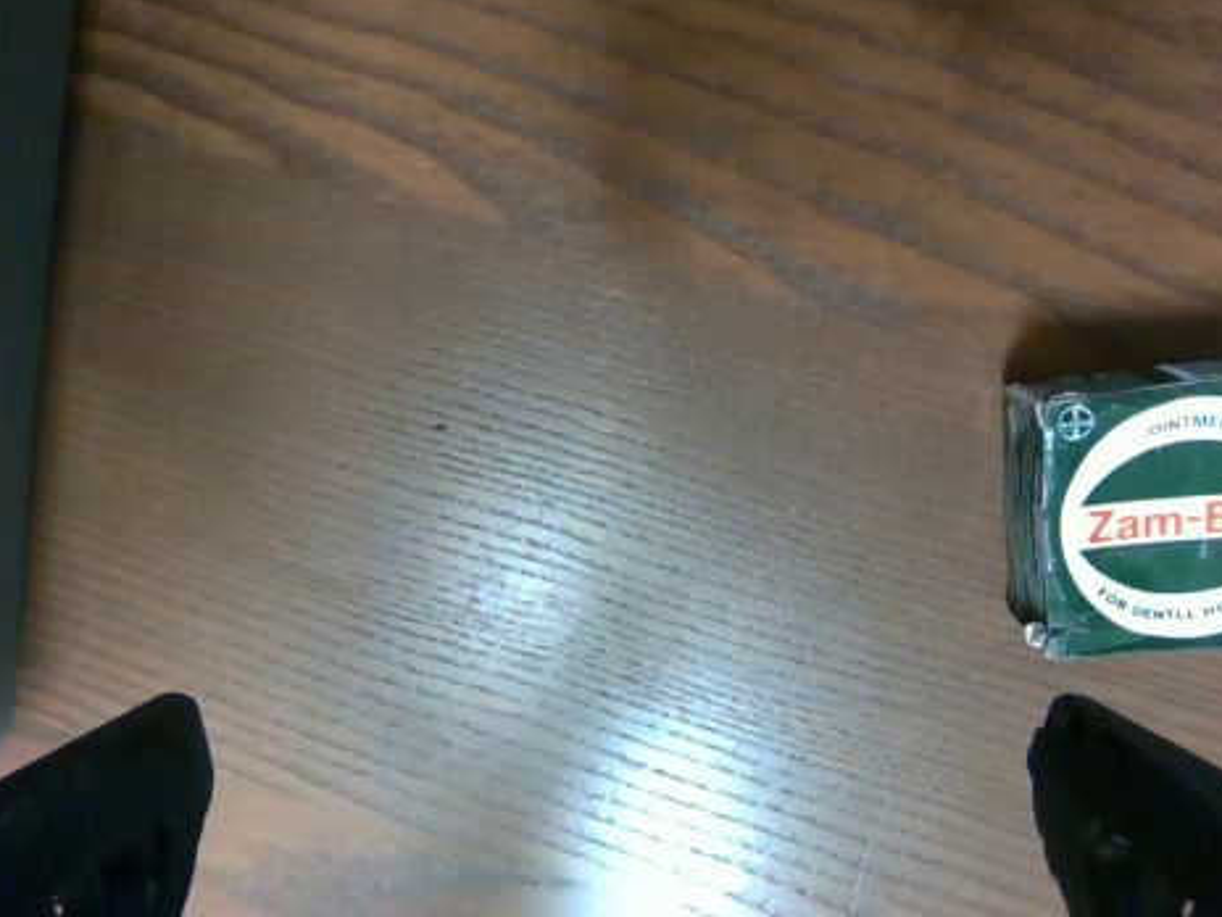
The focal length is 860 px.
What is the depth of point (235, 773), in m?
0.26
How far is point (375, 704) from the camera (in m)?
0.25
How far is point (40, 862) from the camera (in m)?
0.07
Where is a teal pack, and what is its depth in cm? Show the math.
Location: (1175, 465)
Opposite edges: (1175, 366), (1190, 645)
Span in the image = √((1190 − 1175)² + (645 − 366)²) = 279 px
Actual span ≈ 6.3 cm
Depth = focal length × actual span ÷ span in the image = 860 × 6.3 ÷ 279 = 19.4 cm
